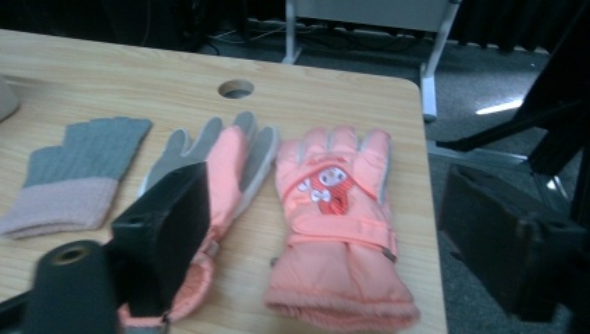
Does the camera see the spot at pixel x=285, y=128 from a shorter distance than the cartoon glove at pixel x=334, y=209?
no
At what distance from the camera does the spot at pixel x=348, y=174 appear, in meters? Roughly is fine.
approx. 0.24m
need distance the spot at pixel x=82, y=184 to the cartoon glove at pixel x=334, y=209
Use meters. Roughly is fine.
approx. 0.23m
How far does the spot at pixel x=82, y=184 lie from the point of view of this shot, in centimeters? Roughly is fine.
approx. 28cm
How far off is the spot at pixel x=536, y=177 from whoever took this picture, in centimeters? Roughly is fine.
approx. 109cm
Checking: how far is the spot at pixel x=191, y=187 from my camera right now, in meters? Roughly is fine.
approx. 0.08m
